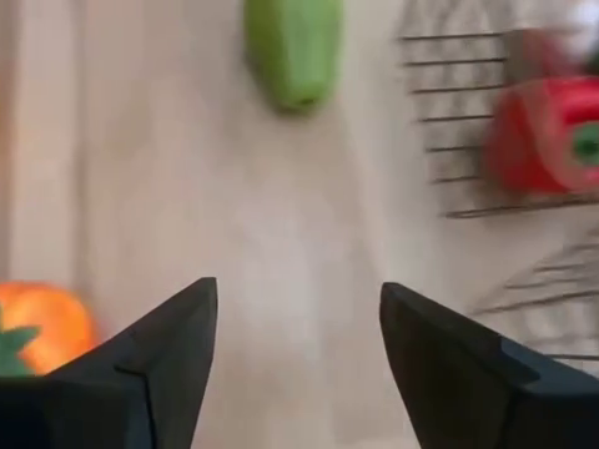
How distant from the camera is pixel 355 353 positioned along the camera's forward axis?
25.5 cm

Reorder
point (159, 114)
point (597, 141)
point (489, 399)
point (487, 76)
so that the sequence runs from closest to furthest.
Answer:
point (489, 399)
point (597, 141)
point (159, 114)
point (487, 76)

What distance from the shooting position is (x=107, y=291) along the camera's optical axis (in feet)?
0.79

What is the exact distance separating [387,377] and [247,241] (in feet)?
0.40

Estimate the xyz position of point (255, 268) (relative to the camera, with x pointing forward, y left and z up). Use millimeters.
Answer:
(261, 29, -29)

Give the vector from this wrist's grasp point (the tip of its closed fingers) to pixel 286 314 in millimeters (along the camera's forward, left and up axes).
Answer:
(146, 10, -38)

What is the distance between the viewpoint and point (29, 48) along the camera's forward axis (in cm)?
28.3

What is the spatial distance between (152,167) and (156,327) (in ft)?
0.72

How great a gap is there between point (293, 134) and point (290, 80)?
1.56 inches

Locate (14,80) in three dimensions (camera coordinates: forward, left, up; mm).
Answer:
(273, 206, 104)

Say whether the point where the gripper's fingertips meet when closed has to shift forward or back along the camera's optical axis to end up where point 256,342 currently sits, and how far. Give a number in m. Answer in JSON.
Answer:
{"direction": "forward", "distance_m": 0.138}

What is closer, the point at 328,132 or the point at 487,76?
the point at 328,132

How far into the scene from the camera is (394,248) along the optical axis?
281mm

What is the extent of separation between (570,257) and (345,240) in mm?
162

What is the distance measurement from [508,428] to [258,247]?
0.21 meters

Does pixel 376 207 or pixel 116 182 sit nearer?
pixel 116 182

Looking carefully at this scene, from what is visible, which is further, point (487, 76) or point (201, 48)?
point (487, 76)

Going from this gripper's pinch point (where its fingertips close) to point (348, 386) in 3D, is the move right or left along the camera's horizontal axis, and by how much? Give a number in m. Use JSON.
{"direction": "right", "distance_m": 0.028}

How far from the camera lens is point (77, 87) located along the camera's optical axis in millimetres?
279

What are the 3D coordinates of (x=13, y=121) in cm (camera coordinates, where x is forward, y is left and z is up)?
(26.4, 20.0, 7.2)

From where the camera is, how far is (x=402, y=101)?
0.32m

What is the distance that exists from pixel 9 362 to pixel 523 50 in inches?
15.44

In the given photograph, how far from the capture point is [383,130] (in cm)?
30.8

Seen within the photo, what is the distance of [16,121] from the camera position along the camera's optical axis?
26.4cm

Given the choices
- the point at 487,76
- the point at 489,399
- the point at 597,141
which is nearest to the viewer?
the point at 489,399

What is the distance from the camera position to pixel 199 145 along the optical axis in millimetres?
281

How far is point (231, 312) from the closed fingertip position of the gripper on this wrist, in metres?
0.15
